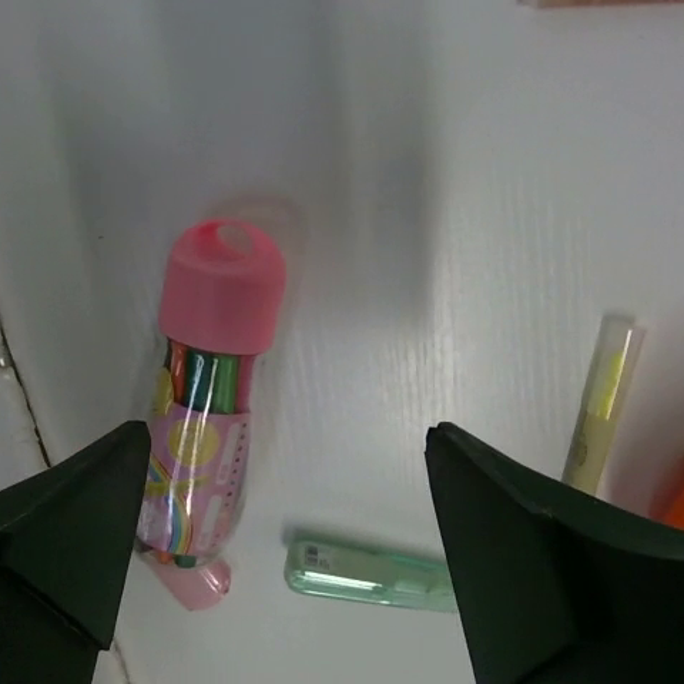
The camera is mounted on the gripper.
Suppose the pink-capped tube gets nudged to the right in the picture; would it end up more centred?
yes
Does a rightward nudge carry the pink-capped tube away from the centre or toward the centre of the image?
toward the centre
